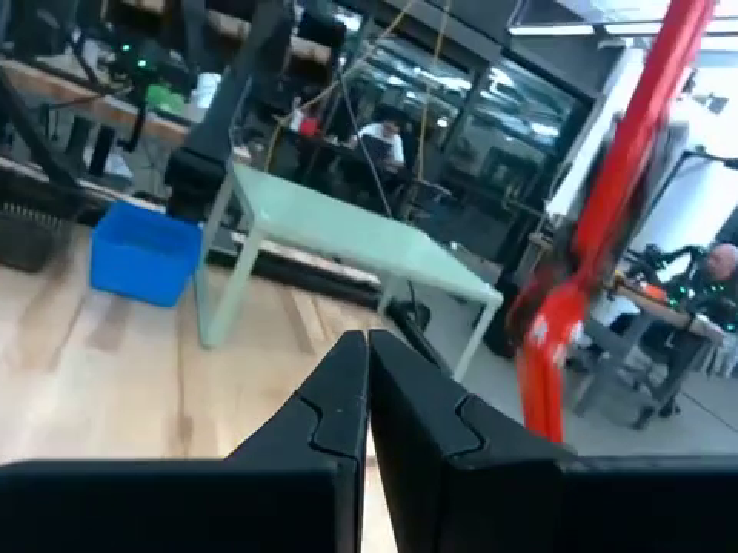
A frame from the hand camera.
Input: In this picture, how far from the camera is point <718, 326>? Reply in plain English.
Output: Looks like 3.1 metres.
Input: How far is point <105, 369> from where the picture was taken? Reply in plain English.
Output: Roughly 0.4 metres.
Input: What distance separates point <569, 56> from the camera? Reply in plain English.
Output: I'd estimate 4.6 metres.
Input: Compute the depth of point <77, 298> in camera coordinates. Reply in plain English.
Output: 0.5 metres or so.
Input: Work out how far point <59, 83> is from the camera's viewpoint. Reply in plain English.
Output: Maybe 1.4 metres.
Input: Estimate how far from the lens point <383, 115> is. Reply in plain English.
Output: I'd estimate 4.5 metres.
